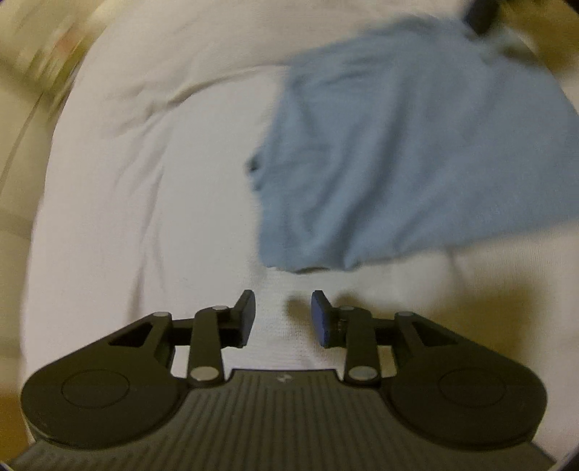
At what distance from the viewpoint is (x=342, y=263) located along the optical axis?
0.164 meters

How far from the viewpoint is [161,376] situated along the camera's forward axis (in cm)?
5.8

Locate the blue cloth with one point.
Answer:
[405, 159]

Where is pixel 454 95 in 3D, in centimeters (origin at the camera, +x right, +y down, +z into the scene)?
(12.6, -10.9, 15.5)

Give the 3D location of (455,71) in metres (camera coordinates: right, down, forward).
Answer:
(0.136, -0.136, 0.157)

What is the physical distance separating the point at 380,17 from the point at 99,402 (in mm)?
343

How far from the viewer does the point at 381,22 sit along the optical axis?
0.643ft

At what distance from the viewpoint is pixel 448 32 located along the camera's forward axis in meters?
0.165

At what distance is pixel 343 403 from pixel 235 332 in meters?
0.055

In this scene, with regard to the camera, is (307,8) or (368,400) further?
(307,8)

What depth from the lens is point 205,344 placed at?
2.95 inches

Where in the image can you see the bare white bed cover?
(145, 181)

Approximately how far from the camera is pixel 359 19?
0.676 feet

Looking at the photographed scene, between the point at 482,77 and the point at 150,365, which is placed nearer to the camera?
the point at 150,365

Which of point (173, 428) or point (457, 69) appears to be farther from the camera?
point (457, 69)

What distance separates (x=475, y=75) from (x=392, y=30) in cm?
9.7

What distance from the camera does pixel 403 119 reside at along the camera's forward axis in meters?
0.165

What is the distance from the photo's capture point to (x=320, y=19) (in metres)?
0.221

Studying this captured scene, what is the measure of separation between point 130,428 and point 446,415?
7.0 cm
